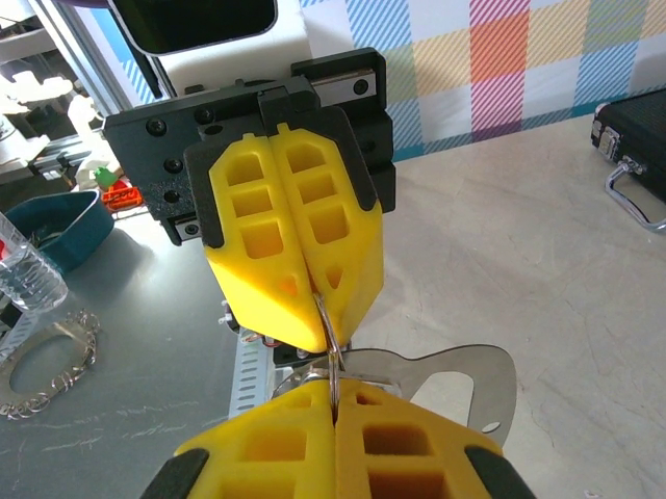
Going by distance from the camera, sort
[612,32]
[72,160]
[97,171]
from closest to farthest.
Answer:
1. [612,32]
2. [97,171]
3. [72,160]

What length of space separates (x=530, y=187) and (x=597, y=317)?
0.223m

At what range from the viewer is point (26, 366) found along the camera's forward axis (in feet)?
1.781

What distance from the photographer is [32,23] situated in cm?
75.2

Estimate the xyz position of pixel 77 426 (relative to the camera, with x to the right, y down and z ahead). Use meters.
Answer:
(-0.280, 0.197, 0.452)

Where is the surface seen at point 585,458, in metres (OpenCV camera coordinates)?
(0.201, 0.163, 0.317)

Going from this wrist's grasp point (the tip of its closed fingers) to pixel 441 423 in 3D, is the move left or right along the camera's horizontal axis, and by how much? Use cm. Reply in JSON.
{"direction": "right", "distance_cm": 1.8}

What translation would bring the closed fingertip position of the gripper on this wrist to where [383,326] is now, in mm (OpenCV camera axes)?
(60, 49, 361)

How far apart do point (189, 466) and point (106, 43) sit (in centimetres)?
69.8

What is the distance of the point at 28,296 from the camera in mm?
600

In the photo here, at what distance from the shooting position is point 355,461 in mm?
61

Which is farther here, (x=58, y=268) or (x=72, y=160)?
(x=72, y=160)

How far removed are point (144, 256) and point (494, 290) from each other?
53.1 cm

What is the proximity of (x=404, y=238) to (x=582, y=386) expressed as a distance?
10.46 inches

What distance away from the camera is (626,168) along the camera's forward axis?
19.65 inches

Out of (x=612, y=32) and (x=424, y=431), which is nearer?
(x=424, y=431)

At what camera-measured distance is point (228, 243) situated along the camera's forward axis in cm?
10.7

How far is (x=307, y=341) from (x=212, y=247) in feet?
0.114

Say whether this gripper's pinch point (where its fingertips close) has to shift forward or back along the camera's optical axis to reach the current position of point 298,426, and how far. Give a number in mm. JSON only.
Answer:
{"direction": "back", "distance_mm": 21}

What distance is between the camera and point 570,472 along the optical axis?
1.025ft

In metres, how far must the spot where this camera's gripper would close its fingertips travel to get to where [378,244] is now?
0.044

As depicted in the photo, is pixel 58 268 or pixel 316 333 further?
pixel 58 268

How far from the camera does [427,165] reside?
660 millimetres

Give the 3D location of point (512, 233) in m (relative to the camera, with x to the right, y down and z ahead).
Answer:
(0.229, -0.022, 0.507)

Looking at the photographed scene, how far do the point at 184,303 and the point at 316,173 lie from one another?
1.616ft

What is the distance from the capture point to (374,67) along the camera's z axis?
0.512ft

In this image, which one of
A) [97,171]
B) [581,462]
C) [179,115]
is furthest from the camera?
[97,171]
